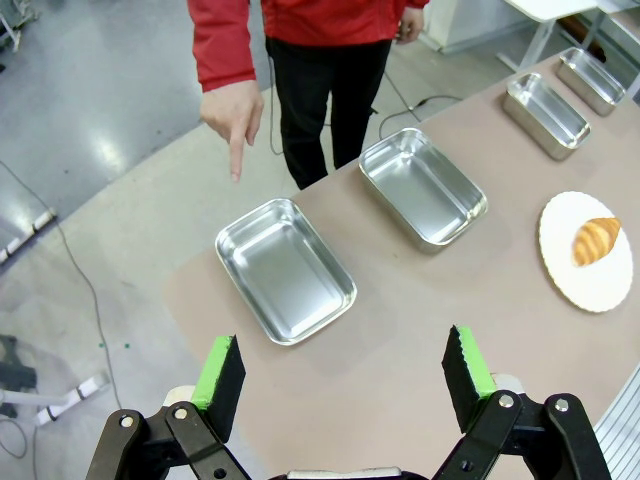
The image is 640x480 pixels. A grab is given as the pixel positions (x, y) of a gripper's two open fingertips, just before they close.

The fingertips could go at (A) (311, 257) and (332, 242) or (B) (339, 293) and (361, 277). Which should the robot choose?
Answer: A

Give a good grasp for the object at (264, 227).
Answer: [[295, 237], [319, 223]]

